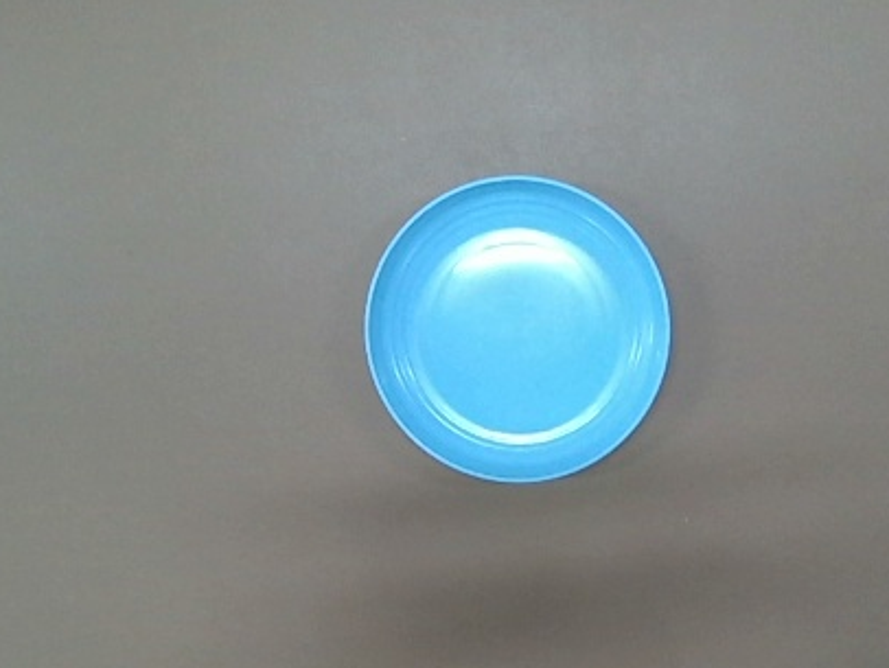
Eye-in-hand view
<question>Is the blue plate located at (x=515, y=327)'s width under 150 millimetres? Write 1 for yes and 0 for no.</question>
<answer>0</answer>
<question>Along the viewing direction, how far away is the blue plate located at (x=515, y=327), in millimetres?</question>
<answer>568 millimetres</answer>
